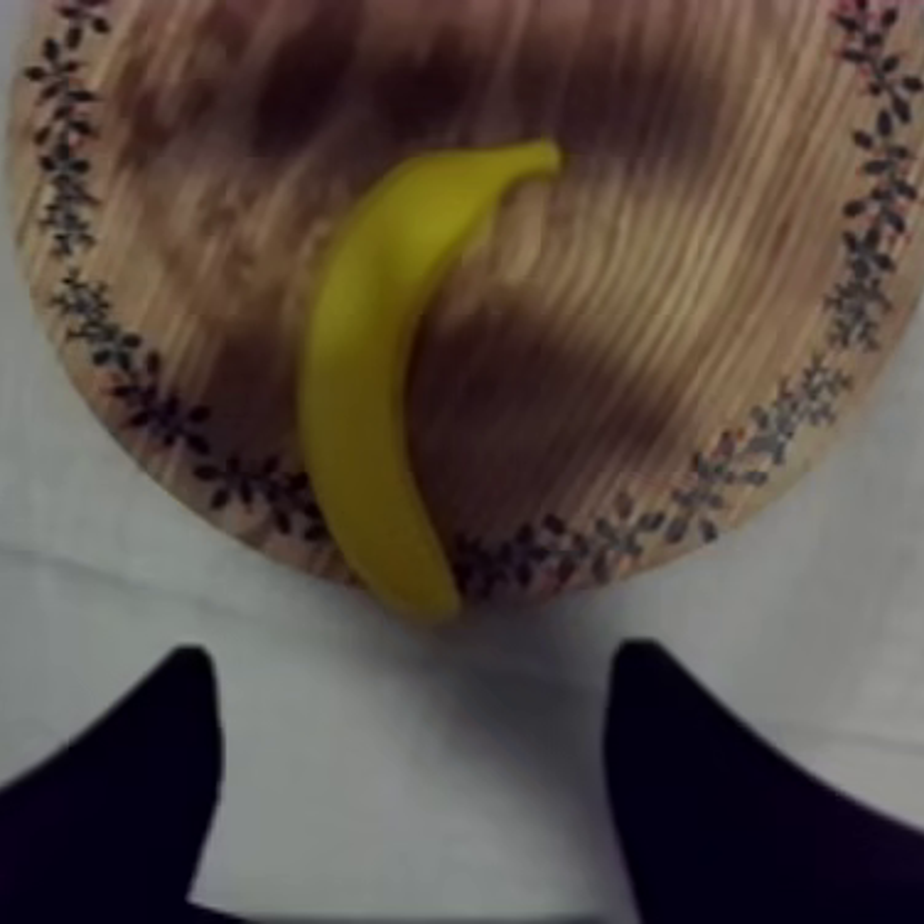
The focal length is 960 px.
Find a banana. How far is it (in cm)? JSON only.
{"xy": [414, 222], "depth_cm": 26.1}
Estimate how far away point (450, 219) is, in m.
0.26
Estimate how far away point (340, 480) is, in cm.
27.0
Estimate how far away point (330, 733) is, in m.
0.33
